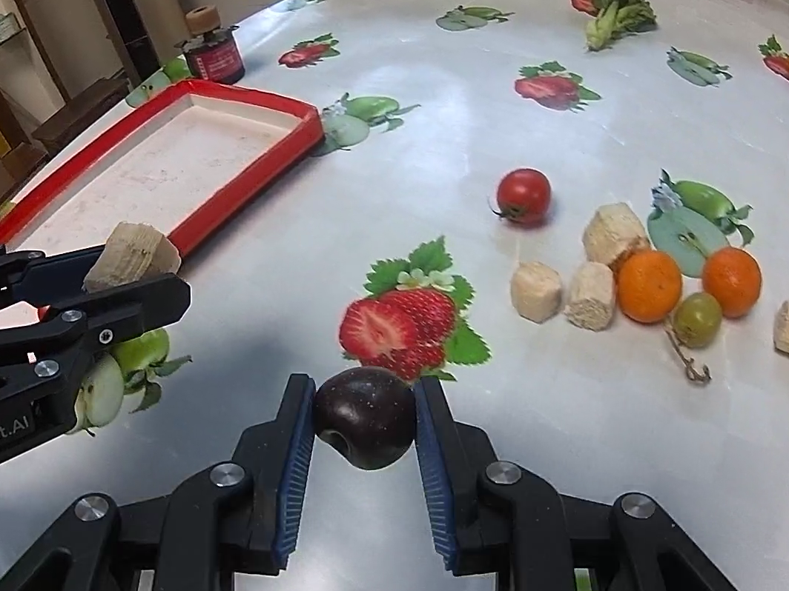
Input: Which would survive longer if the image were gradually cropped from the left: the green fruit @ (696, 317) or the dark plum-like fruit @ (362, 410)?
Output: The green fruit.
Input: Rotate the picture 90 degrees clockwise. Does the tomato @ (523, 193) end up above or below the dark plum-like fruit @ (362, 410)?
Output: Below.
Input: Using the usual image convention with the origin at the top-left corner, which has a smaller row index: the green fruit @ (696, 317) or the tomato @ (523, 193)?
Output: The tomato.
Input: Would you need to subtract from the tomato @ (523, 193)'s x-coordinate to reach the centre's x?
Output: Yes.
